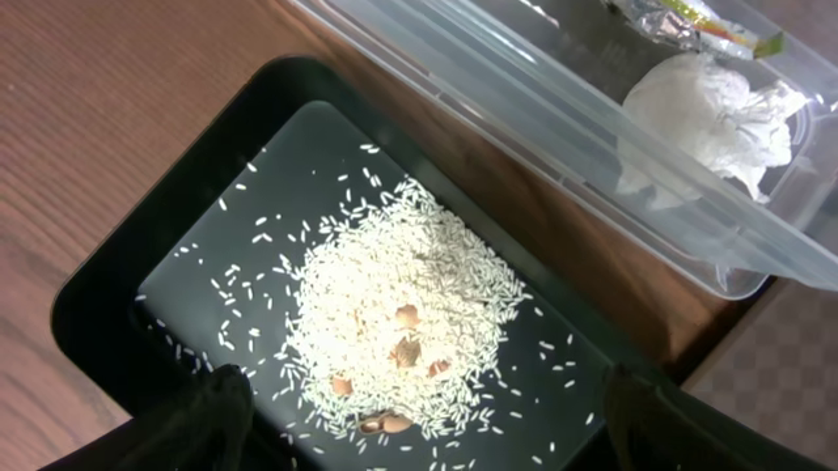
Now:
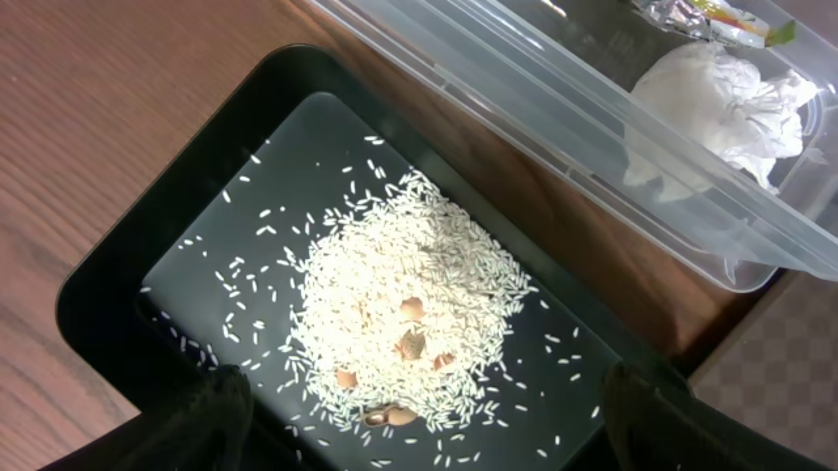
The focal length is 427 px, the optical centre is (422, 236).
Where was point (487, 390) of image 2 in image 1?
[482, 397]
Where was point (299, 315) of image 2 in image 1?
[294, 323]
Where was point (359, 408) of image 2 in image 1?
[354, 416]
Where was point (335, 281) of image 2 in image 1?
[331, 289]
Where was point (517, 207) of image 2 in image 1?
[512, 215]
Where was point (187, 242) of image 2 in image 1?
[183, 250]
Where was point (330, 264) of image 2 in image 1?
[326, 272]
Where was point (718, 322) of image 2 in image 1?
[710, 329]
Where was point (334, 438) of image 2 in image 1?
[329, 446]
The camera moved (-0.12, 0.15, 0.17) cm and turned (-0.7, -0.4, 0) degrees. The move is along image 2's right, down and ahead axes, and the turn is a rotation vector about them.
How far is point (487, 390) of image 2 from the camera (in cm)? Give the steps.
In image 1: (482, 397)
Lens distortion: small
With the camera's turn undone = (482, 397) rotated by (0.7, 0.4, 0) degrees = (485, 391)
Shift in x = 485 - 487 = -2 px, too small to triangulate
Depth ≈ 24.0 cm
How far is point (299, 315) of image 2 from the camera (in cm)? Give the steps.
In image 1: (294, 323)
Lens distortion: small
With the camera's turn undone = (294, 323) rotated by (0.7, 0.4, 0) degrees = (298, 317)
Shift in y = 317 - 315 = 2 px, too small to triangulate
Depth ≈ 23.9 cm
